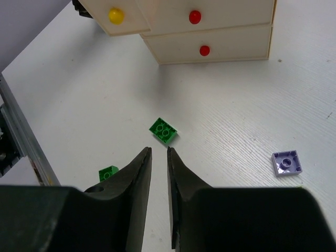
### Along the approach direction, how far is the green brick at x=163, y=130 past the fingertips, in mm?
About 157 millimeters

